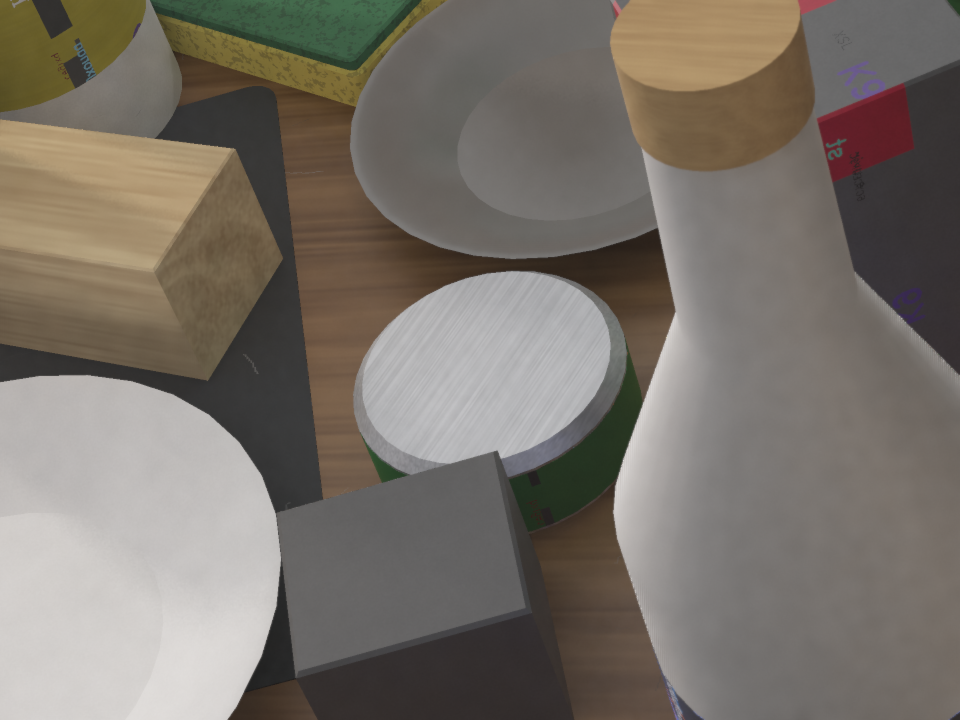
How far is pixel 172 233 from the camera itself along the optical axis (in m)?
0.745

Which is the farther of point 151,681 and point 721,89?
point 151,681

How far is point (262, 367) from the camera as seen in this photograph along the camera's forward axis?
0.772m

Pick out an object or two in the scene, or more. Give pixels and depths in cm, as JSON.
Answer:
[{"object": "block", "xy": [422, 601], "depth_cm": 61.6}]

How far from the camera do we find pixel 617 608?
2.198 ft

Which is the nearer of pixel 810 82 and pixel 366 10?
pixel 810 82

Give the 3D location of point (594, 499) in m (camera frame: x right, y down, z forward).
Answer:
(0.034, 0.042, 0.693)

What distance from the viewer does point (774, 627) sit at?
420 mm

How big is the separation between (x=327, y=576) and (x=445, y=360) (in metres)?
0.099

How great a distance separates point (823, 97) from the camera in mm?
507

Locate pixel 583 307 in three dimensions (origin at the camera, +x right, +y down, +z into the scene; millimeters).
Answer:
(31, -16, 705)

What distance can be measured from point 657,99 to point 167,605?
1.266ft

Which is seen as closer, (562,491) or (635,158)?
(562,491)

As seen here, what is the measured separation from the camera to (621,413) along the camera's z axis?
27.11 inches

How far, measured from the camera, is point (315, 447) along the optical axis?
0.741m

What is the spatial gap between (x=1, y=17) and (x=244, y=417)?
0.169 meters

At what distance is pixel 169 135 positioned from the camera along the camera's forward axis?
866 millimetres

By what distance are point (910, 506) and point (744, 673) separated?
4.7 cm
